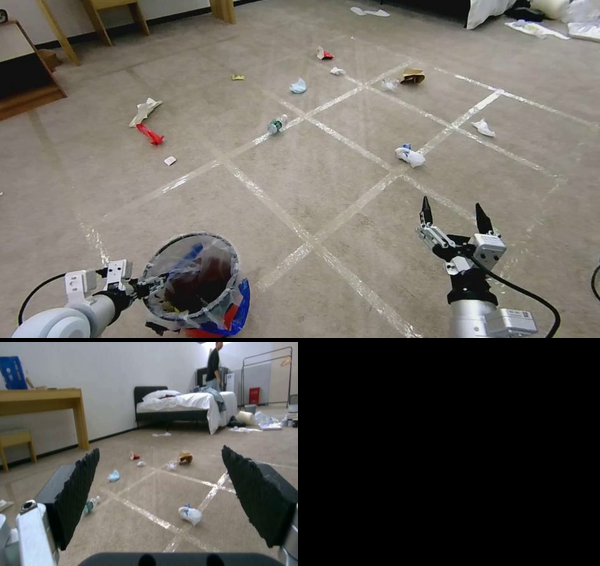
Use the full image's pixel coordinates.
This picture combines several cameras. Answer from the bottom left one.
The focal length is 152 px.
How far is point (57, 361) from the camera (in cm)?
256.8
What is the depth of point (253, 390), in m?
5.68
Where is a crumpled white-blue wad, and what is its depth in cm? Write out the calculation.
Pixel: (189, 514)
Edge pixels: (180, 507), (200, 520)
Span in the image = √((200 - 180)² + (520 - 507)²) = 24 px
True span ≈ 13.1 cm
Depth = focal length × true span / span in the image = 152 × 13.1 / 24 = 83.0 cm
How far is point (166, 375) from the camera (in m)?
4.78
